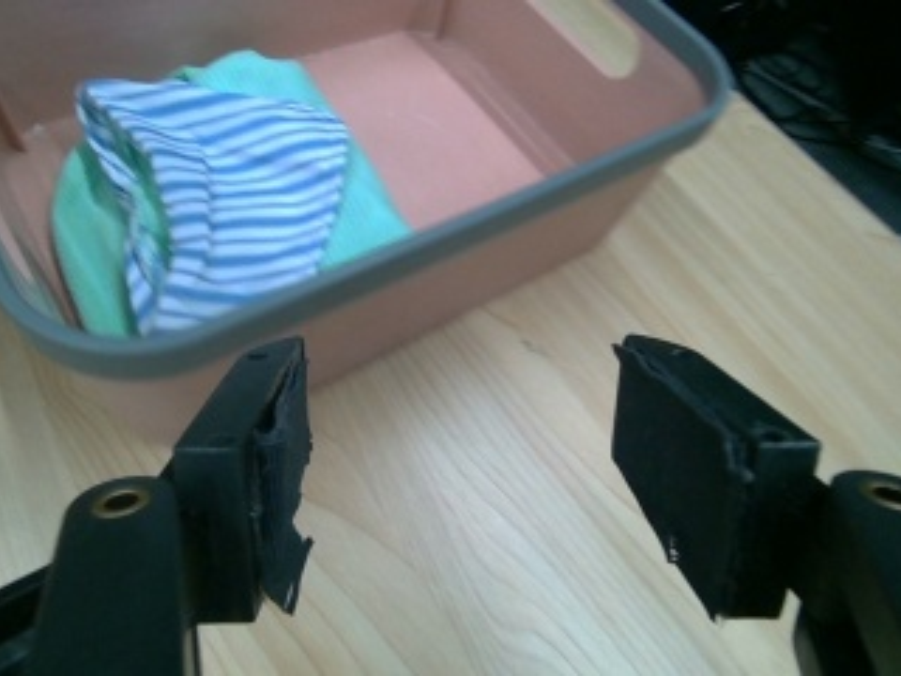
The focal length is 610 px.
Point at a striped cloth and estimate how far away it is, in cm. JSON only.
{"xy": [223, 161], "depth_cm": 25.1}
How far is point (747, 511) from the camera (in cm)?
6.9
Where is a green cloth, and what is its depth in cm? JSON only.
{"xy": [246, 74], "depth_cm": 28.7}
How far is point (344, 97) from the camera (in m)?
0.322
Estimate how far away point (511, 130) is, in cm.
32.9
